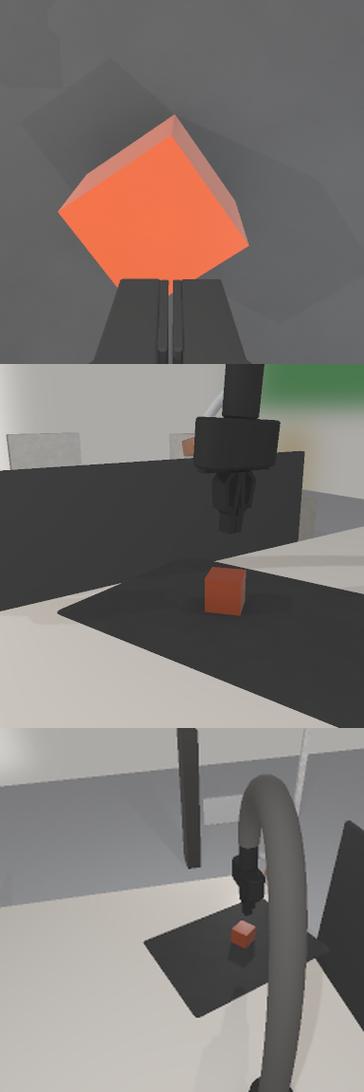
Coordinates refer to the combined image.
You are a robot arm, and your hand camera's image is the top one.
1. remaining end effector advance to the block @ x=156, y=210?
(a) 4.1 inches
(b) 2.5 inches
b
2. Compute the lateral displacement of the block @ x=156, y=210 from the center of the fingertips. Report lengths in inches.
0.2 inches left
